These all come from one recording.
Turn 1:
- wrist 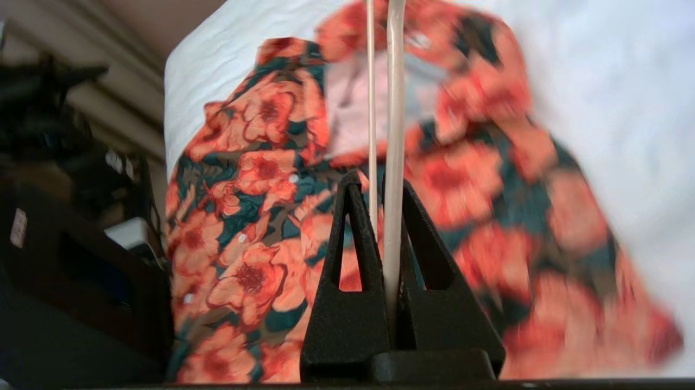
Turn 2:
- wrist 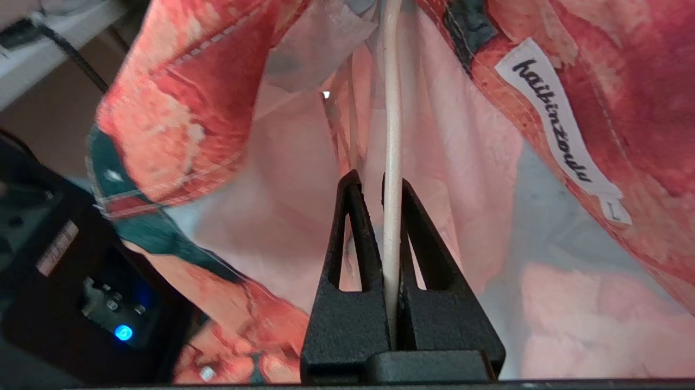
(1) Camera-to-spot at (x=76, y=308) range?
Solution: Approx. 269 mm.
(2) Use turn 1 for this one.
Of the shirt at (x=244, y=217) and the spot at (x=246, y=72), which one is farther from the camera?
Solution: The spot at (x=246, y=72).
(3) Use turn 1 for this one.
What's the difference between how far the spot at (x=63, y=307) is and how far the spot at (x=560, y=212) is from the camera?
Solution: Approx. 62 mm.
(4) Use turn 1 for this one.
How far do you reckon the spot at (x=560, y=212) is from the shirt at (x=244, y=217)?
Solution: Approx. 349 mm.
